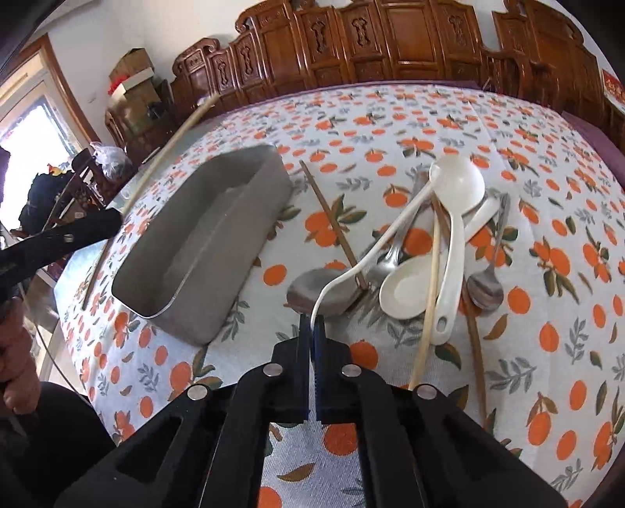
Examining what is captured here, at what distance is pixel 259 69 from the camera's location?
1068 mm

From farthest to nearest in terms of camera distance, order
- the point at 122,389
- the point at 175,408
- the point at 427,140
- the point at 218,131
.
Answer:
the point at 218,131
the point at 427,140
the point at 122,389
the point at 175,408

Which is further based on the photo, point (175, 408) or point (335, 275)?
point (335, 275)

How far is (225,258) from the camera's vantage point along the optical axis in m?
0.18

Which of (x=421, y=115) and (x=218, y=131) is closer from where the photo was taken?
(x=421, y=115)

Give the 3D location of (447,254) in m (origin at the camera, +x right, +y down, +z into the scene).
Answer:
(0.101, -0.007, 0.157)

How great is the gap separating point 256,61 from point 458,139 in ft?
4.63

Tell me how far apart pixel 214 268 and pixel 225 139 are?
0.46 metres

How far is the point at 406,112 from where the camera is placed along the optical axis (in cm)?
32.8

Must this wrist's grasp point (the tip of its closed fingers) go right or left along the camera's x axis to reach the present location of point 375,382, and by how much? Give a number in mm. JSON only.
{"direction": "right", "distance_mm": 21}

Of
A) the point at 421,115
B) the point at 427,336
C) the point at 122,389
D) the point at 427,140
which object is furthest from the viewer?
the point at 421,115

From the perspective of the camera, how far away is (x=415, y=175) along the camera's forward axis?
22.1cm

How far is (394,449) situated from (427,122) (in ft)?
1.29

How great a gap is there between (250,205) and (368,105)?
360 mm

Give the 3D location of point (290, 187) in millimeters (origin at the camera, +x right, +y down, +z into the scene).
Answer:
(-22, -84, 255)

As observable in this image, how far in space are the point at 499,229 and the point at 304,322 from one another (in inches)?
6.95

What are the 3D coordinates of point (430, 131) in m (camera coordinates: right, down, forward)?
(0.168, -0.185, 0.271)

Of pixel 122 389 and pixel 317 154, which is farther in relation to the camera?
pixel 317 154

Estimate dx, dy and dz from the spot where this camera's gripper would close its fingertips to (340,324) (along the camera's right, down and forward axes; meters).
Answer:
(0.018, 0.003, 0.024)

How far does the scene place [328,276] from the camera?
6.44 inches

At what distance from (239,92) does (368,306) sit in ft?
5.37

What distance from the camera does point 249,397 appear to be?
2.56 inches

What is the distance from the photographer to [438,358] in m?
0.12

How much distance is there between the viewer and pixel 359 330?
147 millimetres

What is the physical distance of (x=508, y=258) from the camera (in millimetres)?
139

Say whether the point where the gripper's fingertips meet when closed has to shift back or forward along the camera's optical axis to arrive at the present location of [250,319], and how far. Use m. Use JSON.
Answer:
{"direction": "forward", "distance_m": 0.047}

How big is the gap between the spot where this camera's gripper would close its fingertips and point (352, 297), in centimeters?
4.1
